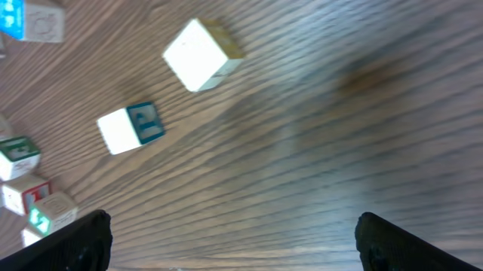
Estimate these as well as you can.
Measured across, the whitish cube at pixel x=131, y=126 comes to 3cm.
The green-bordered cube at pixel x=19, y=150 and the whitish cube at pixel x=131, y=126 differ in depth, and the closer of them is the whitish cube.
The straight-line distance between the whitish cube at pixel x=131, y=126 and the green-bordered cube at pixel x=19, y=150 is 18cm.
